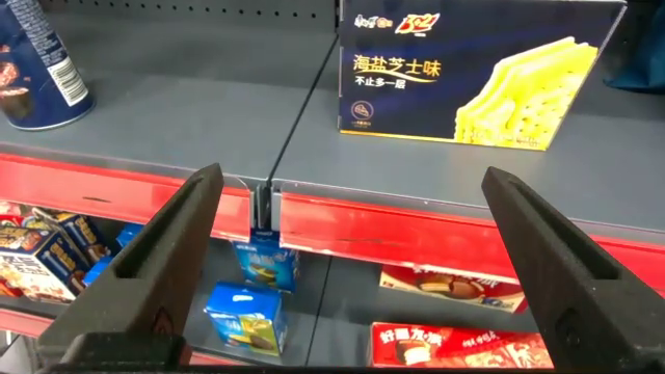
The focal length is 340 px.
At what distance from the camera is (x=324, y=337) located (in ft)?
1.835

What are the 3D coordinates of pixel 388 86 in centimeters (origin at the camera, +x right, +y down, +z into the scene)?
(4.2, -7.4, 24.9)

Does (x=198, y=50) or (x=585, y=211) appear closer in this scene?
(x=585, y=211)

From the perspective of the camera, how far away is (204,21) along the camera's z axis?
1.581 feet

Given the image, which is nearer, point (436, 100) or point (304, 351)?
point (436, 100)

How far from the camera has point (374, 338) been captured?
1.566ft

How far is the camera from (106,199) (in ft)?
0.884

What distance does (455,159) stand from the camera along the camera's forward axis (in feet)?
0.847

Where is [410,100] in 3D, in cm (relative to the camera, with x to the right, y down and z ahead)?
(6.0, -6.5, 25.3)

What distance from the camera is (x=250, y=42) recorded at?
0.427 m

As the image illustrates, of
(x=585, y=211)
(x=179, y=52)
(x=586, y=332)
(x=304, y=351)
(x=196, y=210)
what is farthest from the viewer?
(x=304, y=351)

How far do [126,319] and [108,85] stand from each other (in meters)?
0.366

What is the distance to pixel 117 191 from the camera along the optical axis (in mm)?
265

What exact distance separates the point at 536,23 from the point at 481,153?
0.095 metres

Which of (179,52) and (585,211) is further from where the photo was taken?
(179,52)

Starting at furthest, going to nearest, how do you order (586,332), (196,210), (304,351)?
(304,351), (196,210), (586,332)

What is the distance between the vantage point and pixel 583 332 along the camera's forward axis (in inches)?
2.88

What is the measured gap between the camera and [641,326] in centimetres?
6.5

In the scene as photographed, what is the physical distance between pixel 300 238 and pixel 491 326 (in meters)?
0.485

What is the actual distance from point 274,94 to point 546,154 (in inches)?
9.55

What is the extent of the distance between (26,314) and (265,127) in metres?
0.496

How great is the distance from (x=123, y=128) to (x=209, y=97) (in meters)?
0.081

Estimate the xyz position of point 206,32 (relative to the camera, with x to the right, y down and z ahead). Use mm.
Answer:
(-165, -205, 449)
